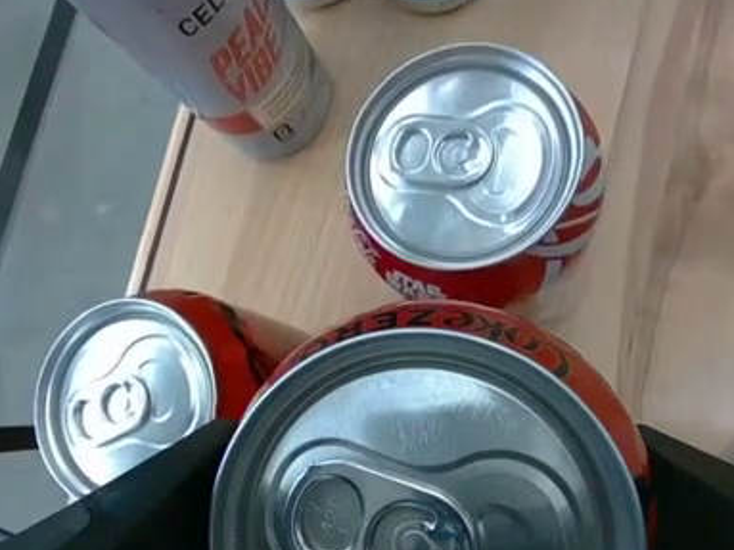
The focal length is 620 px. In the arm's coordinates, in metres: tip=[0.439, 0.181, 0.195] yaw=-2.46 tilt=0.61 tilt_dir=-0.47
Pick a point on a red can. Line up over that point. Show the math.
Red can: at (435, 508)
Where the gripper would land: (428, 449)
Error right in the picture ≈ 0.007 m
Error up in the picture ≈ -0.008 m
Picture right, in the arm's axes = (cos(yaw), sin(yaw)) = (cos(-2.46), sin(-2.46)) = (-0.777, -0.630)
Picture up, in the arm's axes = (-sin(yaw), cos(yaw)) = (0.630, -0.777)
Move = error right × picture right + error up × picture up = 0.007 × (-0.777, -0.630) + (-0.008) × (0.630, -0.777) = (-0.010, 0.002) m
New position = tip + move = (0.439, 0.181) + (-0.010, 0.002) = (0.429, 0.183) m
Distance to move = √((-0.010)² + 0.002²) = 0.010 m
Lined up to begin with (within 0.02 m)? 0.010 < 0.02, so yes
